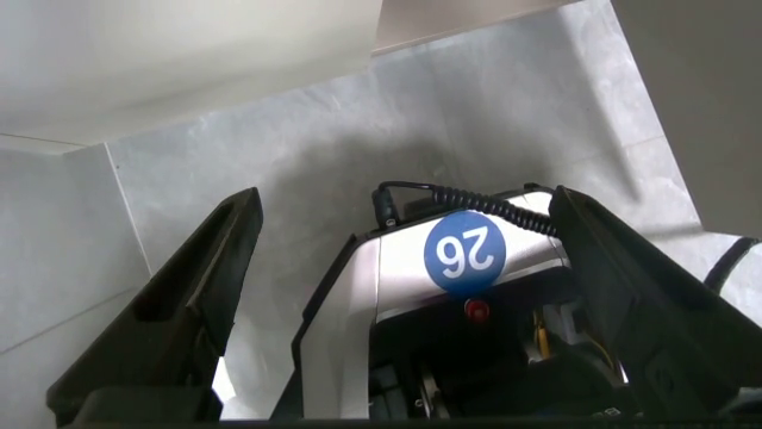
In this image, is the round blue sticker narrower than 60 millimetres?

no

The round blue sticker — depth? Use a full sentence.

The distance from the camera to the round blue sticker is 442 millimetres.

